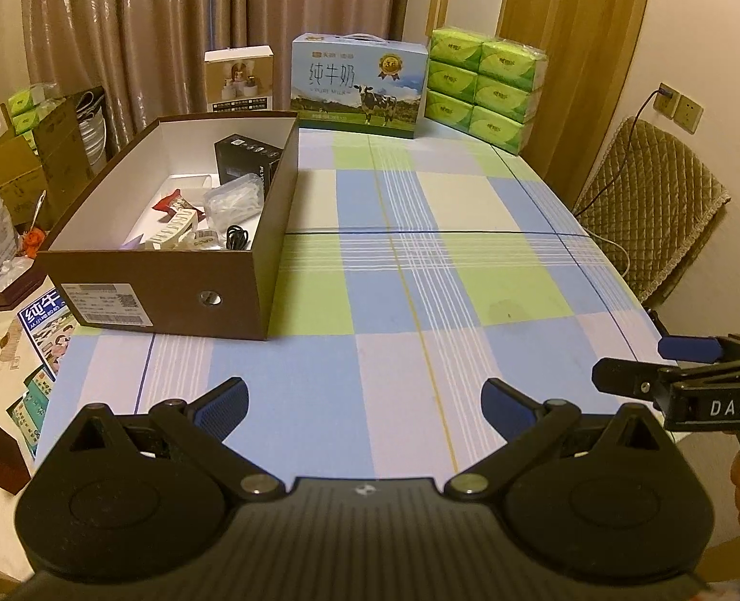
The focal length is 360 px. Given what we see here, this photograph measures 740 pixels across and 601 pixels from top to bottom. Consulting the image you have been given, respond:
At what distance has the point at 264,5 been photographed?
3.363ft

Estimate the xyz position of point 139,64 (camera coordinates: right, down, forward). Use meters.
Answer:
(-0.994, -1.017, 1.047)

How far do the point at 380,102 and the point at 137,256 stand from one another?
1.905 feet

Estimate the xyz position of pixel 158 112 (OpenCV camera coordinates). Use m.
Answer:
(-0.978, -0.868, 1.278)

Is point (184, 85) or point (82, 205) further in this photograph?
point (184, 85)

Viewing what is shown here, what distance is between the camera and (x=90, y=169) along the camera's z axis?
1.05 metres

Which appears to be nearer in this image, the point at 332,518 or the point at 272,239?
the point at 332,518

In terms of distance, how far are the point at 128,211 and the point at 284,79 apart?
1233 mm

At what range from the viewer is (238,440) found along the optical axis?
0.894 ft

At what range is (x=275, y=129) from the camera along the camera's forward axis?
19.41 inches

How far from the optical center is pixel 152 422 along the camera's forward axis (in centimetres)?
7.7

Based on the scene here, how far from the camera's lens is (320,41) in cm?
55.6

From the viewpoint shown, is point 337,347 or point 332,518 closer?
point 332,518

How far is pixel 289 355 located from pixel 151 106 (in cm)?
158.7

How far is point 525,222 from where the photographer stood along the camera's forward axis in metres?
0.55

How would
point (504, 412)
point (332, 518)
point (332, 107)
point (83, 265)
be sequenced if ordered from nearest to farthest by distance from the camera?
point (332, 518), point (504, 412), point (83, 265), point (332, 107)

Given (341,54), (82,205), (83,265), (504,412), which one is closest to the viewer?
(504,412)

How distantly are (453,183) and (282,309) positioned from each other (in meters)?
0.40

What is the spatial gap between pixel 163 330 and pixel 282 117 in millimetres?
356

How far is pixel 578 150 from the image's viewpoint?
93.4 centimetres

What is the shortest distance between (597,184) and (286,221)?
3.147ft

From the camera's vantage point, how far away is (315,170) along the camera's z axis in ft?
1.90

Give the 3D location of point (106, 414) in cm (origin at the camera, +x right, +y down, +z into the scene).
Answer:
(-6.9, 3.1, 7.2)
